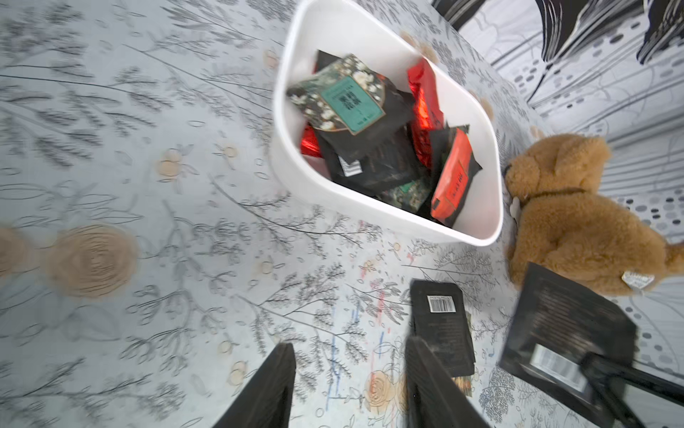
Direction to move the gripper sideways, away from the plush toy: left.
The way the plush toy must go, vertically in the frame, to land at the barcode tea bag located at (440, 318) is down.
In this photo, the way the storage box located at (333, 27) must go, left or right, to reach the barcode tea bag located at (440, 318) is right.
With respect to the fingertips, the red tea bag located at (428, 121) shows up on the right side of the frame.
